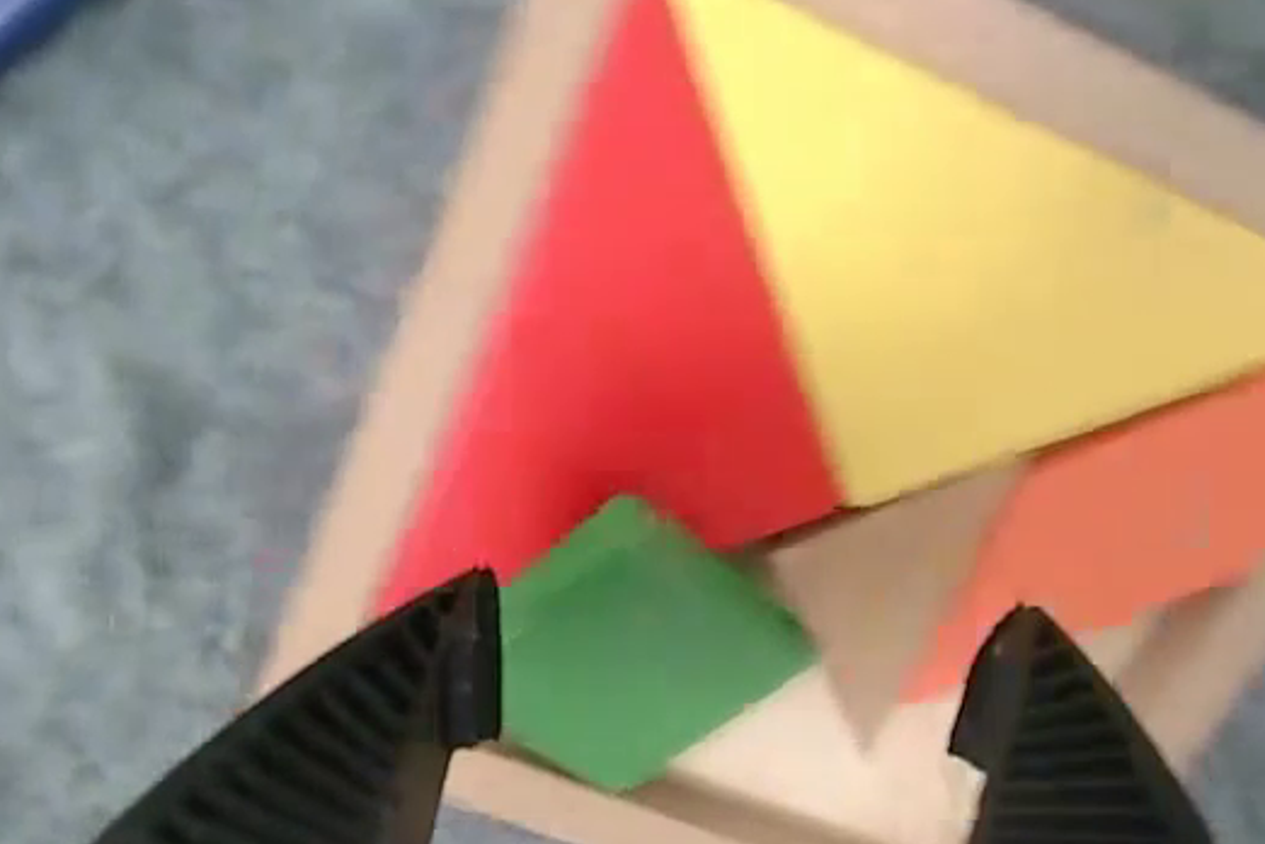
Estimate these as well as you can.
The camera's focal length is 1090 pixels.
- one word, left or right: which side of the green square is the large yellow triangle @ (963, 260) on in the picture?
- right
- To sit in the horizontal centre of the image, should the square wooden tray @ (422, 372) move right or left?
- right
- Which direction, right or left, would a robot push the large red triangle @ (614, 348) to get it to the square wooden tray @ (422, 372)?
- left
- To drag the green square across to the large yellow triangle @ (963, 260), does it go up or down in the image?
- up
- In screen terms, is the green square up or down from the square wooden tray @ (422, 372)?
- down
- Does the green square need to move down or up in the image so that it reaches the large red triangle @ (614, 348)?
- up
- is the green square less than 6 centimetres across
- yes
